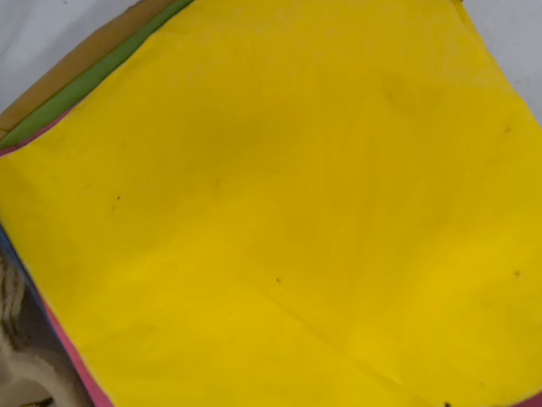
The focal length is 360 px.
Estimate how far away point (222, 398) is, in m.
0.146
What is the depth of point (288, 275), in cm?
14.3
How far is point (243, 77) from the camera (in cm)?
14.2
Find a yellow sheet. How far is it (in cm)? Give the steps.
Position in the image: (302, 227)
Edge pixels: (92, 372), (521, 101)
Size in the image = √((521 - 92)² + (372 - 101)²) = 507 px
True size ≈ 20.0 cm
Depth = focal length × true size / size in the image = 360 × 20.0 / 507 = 14.2 cm
